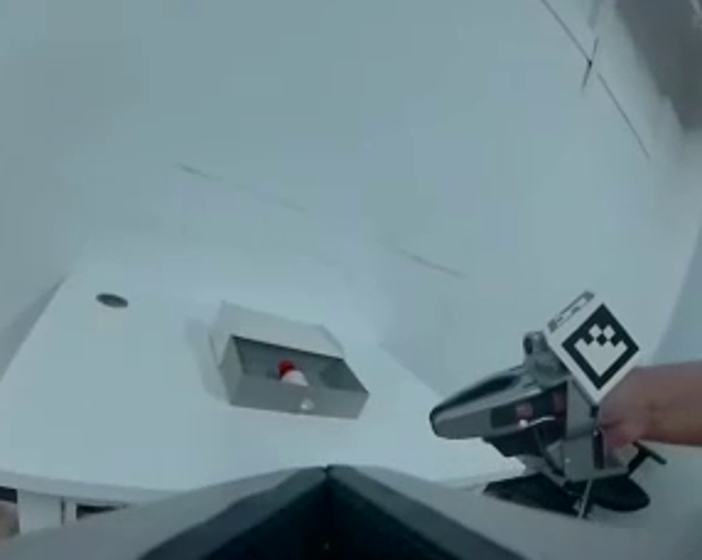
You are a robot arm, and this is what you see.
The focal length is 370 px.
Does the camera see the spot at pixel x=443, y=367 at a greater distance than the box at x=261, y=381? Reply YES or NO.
YES
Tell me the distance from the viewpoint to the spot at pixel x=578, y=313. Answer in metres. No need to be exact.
0.28 m
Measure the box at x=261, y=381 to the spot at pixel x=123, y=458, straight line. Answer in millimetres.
224 mm
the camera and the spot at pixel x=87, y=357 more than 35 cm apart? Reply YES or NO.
YES
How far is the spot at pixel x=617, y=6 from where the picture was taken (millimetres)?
1277 mm
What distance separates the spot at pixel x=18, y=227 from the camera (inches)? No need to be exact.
24 in
